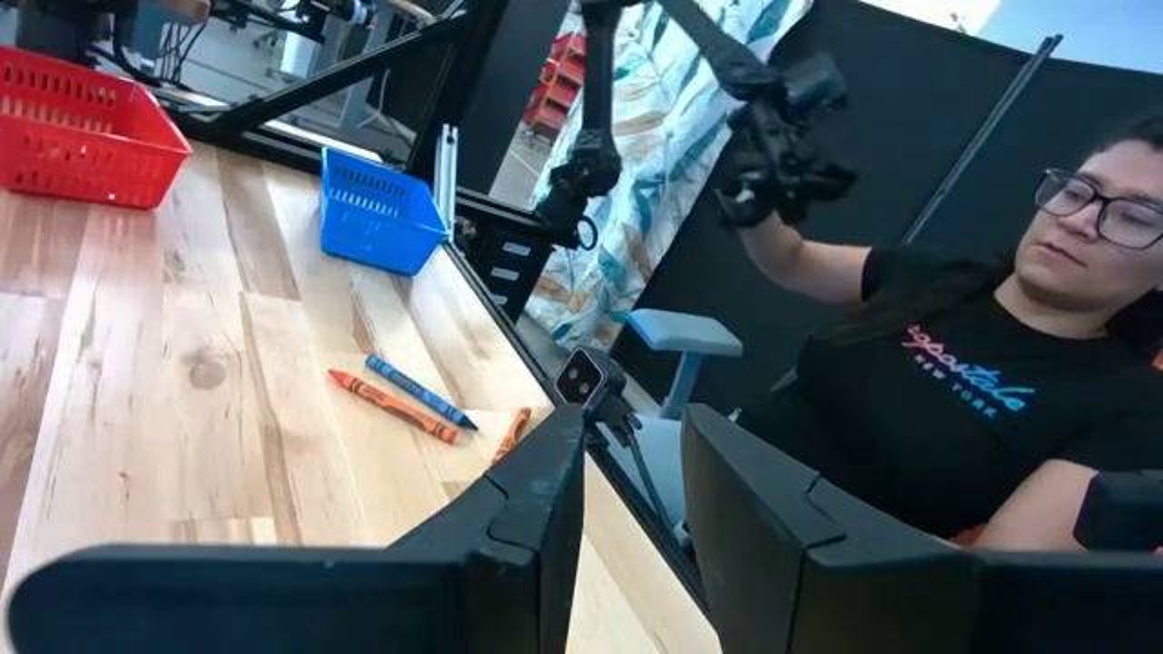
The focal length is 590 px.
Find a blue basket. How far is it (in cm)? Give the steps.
Pixel: (386, 229)
Edge pixels: (321, 198), (445, 233)
Apparent size = sqrt((445 - 321)^2 + (233 - 198)^2) = 129 px
Actual size: about 10.9 cm
Distance from the camera = focal length * actual size / apparent size = 590 * 10.9 / 129 = 49.9 cm
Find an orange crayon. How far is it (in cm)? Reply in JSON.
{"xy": [357, 387], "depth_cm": 38.7}
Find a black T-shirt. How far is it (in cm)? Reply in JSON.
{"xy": [994, 393], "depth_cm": 56.0}
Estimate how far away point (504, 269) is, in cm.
87.6
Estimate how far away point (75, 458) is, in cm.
25.6
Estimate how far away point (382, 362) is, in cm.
42.1
